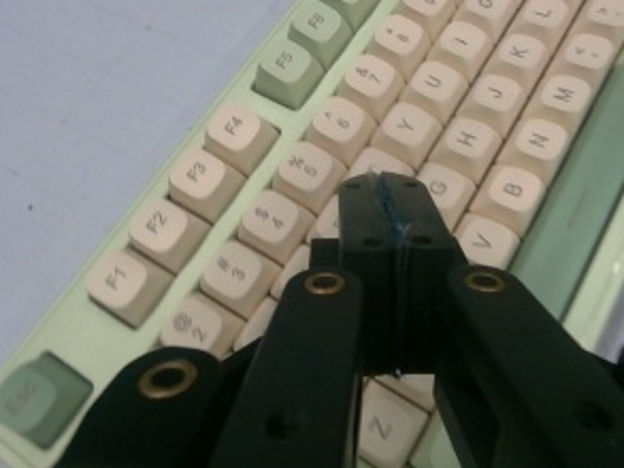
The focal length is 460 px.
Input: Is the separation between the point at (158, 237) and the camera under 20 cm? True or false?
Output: True
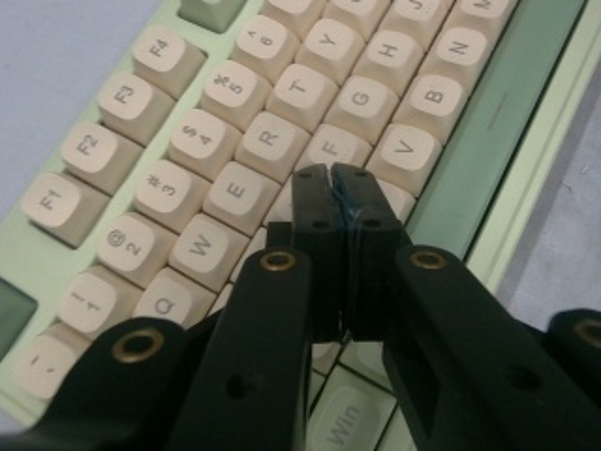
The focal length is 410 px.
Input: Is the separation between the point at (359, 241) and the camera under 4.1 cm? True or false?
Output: False
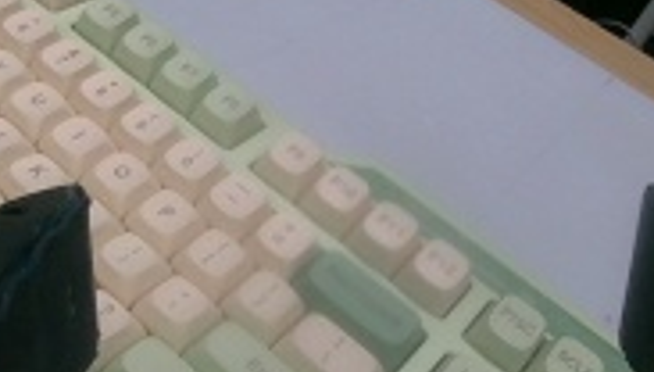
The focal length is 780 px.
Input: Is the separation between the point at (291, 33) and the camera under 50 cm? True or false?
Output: True
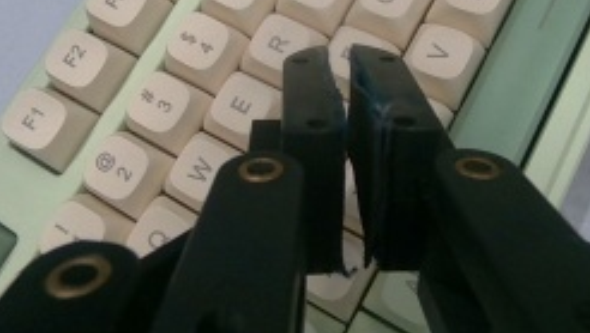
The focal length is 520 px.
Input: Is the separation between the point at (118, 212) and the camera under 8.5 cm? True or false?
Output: False
